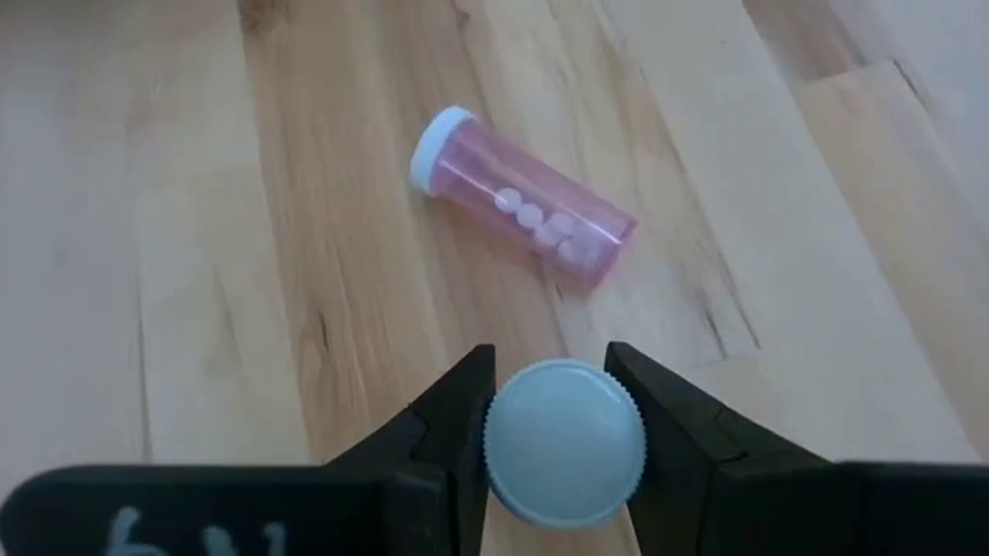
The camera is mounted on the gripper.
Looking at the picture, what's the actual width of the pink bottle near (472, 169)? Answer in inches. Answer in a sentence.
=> From the image, the width of the pink bottle near (472, 169) is estimated at 1.0in.
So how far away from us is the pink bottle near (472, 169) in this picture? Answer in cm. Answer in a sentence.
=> The range from the camera to the pink bottle near (472, 169) is 14.1cm.
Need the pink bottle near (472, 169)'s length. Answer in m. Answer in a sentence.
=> Based on the photo, the length of the pink bottle near (472, 169) is estimated at 0.064m.
